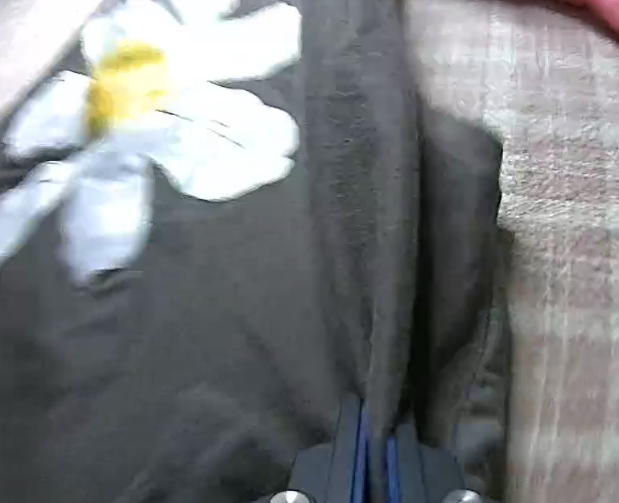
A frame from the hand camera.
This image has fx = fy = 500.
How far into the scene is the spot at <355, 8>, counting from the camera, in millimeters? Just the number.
189
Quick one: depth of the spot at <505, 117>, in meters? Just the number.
0.185
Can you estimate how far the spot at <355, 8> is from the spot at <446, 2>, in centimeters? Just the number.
7.5
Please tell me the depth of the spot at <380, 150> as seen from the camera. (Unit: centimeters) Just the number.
15.0
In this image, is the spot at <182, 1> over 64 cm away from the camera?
no
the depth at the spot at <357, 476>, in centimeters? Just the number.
8.9
